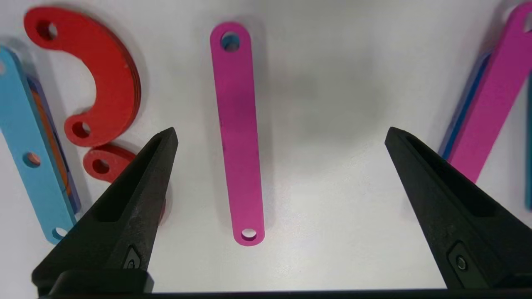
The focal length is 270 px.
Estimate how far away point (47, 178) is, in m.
0.15
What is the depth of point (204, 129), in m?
0.15
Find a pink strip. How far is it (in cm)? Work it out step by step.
Location: (239, 132)
Edge pixels: (229, 22), (247, 245)
Apparent span = sqrt((247 - 229)^2 + (245 - 22)^2) = 224 px
True span ≈ 13.0 cm
Distance from the camera = focal length * true span / apparent span = 270 * 13.0 / 224 = 15.7 cm
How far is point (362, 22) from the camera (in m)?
0.14
